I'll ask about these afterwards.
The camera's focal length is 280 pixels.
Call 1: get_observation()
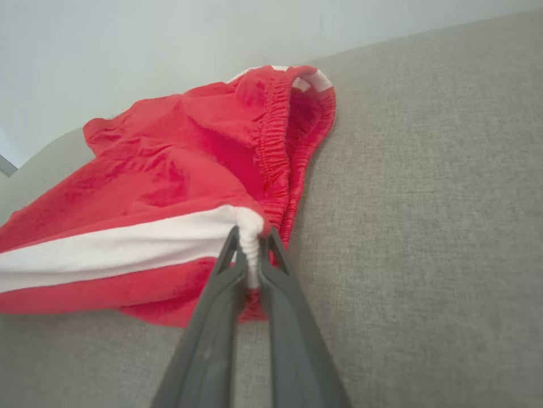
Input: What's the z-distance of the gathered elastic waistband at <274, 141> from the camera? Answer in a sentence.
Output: The distance between the lens and the gathered elastic waistband at <274, 141> is 15 centimetres.
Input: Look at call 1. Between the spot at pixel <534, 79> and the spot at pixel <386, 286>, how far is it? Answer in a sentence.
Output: The straight-line distance between the spot at pixel <386, 286> and the spot at pixel <534, 79> is 15 centimetres.
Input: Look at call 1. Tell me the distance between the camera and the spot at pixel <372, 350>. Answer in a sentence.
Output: The distance between the lens and the spot at pixel <372, 350> is 11 centimetres.
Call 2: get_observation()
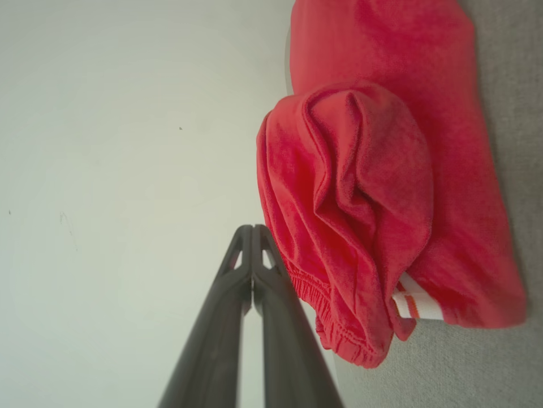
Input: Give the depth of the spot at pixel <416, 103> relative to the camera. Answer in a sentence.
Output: From where the picture was taken, the spot at pixel <416, 103> is about 15 centimetres away.
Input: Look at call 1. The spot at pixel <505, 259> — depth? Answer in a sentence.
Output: The distance between the lens and the spot at pixel <505, 259> is 11 centimetres.
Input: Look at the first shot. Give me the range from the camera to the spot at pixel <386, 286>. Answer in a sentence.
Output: The camera sees the spot at pixel <386, 286> at a depth of 12 centimetres.
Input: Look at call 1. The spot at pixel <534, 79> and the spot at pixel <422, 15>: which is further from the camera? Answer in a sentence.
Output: As for the spot at pixel <534, 79> and the spot at pixel <422, 15>, the farther away is the spot at pixel <422, 15>.
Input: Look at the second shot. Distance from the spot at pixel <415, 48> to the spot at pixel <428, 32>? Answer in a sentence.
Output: The spot at pixel <428, 32> and the spot at pixel <415, 48> sit about 1 centimetre from each other.
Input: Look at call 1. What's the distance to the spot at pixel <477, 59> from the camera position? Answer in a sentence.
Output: The scene depth at the spot at pixel <477, 59> is 18 centimetres.
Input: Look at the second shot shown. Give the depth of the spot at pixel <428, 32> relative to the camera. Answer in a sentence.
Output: The spot at pixel <428, 32> sits 14 centimetres from the camera.
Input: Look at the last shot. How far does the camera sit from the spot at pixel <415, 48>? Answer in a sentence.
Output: The spot at pixel <415, 48> has a depth from the camera of 15 centimetres.
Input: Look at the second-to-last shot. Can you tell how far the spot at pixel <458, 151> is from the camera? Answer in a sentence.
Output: The spot at pixel <458, 151> has a depth from the camera of 14 centimetres.
